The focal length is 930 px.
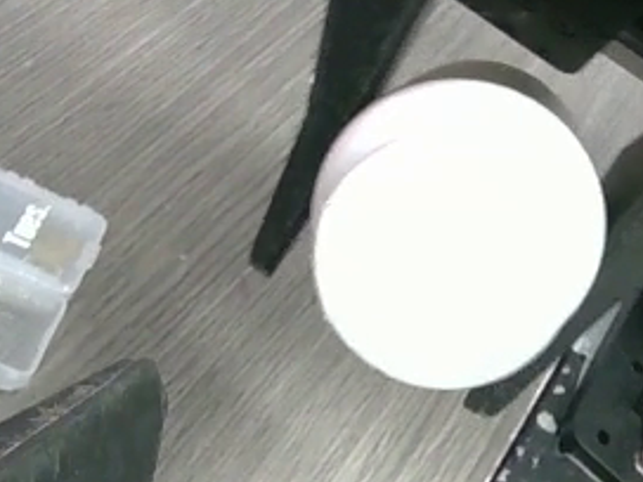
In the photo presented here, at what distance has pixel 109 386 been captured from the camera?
5.23 inches

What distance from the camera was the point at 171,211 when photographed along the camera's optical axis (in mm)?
327

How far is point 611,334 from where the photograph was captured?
14.77 inches

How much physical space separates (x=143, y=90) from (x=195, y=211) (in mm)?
50

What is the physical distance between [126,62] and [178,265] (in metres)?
0.081

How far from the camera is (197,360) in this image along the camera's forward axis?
0.305 meters

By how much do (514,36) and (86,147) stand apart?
0.169 meters

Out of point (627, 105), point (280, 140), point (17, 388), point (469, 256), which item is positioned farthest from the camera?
point (627, 105)

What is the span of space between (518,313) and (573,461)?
9.23 inches

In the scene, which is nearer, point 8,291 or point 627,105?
point 8,291

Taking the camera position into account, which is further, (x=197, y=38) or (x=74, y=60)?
(x=197, y=38)

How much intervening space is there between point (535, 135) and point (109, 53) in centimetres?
23.3

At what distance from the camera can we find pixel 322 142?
0.580 ft

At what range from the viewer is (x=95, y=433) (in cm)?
12.4

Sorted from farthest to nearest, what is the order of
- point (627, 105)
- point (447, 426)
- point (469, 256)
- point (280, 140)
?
1. point (627, 105)
2. point (280, 140)
3. point (447, 426)
4. point (469, 256)

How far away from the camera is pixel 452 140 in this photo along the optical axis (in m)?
0.134

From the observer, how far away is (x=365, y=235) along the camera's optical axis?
0.442ft

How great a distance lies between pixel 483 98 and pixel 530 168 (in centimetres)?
2.3

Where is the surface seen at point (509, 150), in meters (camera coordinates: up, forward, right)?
(0.014, 0.143, 0.029)

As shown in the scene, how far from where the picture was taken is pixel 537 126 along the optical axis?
5.81 inches

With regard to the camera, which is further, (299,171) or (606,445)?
(606,445)

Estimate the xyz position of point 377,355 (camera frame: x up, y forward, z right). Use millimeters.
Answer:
(-17, 139, 9)

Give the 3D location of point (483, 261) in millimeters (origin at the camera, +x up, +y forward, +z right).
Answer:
(-3, 132, 23)
